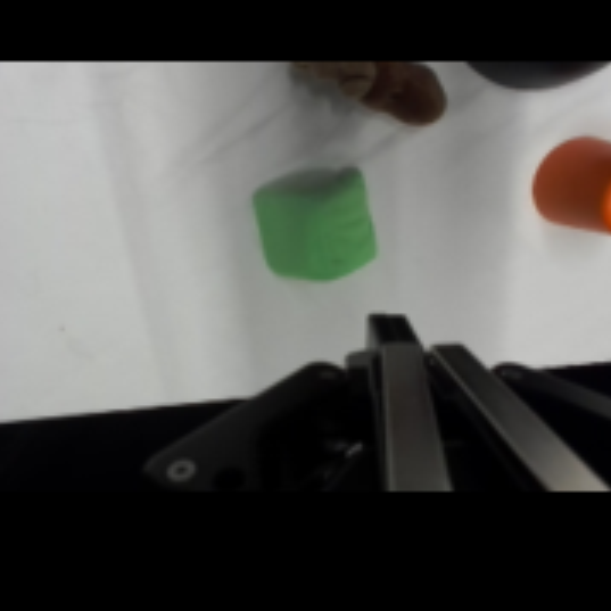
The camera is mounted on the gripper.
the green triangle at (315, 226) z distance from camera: 31.8 cm
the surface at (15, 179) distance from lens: 35.3 cm
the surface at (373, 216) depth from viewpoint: 37.1 cm
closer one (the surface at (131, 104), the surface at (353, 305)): the surface at (131, 104)
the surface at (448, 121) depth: 33.9 cm
